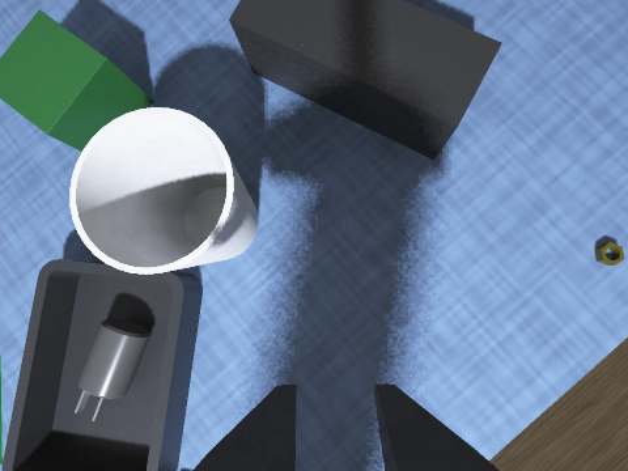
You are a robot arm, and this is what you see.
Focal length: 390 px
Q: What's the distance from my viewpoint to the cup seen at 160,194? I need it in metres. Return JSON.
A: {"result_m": 0.239}
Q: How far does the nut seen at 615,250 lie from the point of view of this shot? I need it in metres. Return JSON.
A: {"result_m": 0.244}
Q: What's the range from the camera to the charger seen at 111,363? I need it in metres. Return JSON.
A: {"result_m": 0.237}
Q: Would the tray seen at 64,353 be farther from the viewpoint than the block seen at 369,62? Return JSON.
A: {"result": true}
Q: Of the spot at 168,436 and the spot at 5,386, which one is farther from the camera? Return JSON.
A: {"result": "spot at 5,386"}
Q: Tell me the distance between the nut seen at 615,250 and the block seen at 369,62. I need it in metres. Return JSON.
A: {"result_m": 0.194}
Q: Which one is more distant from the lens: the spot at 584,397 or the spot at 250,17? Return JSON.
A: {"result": "spot at 584,397"}
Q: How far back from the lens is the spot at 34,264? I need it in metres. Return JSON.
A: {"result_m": 0.281}
